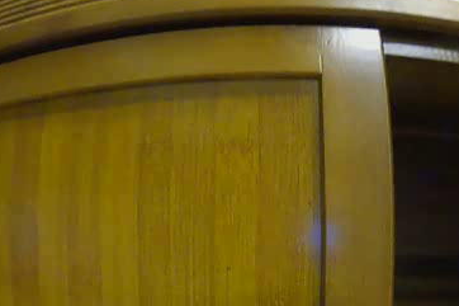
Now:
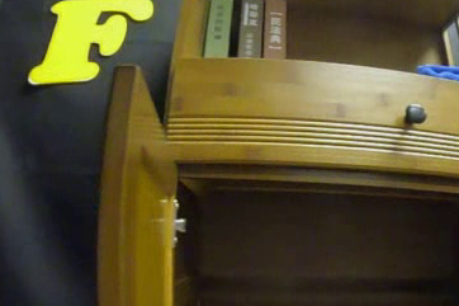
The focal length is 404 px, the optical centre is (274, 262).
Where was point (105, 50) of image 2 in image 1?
hidden
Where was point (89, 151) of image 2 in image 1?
hidden
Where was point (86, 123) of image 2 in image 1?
hidden
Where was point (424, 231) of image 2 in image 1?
[450, 190]
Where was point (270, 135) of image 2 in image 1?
out of view
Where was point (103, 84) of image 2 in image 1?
hidden
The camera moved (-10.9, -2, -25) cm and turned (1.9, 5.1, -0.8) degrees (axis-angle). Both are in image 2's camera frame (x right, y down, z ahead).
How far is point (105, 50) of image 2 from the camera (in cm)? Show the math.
In image 1: hidden, so can't triangulate
Depth ≈ 77.1 cm
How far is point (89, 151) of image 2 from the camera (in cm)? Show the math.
In image 1: hidden, so can't triangulate
Depth ≈ 78.0 cm
